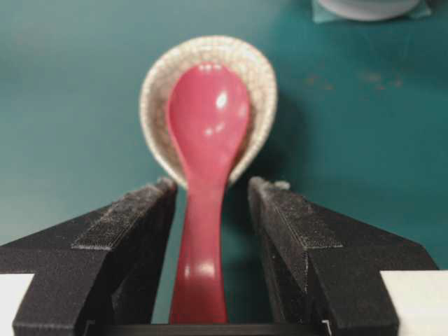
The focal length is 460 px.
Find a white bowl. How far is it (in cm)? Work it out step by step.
Location: (366, 12)
Opposite edges: (328, 10), (409, 10)
Apparent size = 409 − 328 = 81 px
True size ≈ 4.4 cm
Distance from the camera = focal length × true size / apparent size = 460 × 4.4 / 81 = 25.0 cm
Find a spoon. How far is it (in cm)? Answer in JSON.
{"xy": [207, 106], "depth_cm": 20.6}
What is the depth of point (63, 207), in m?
0.209
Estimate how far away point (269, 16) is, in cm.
27.0
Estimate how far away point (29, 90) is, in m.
0.257
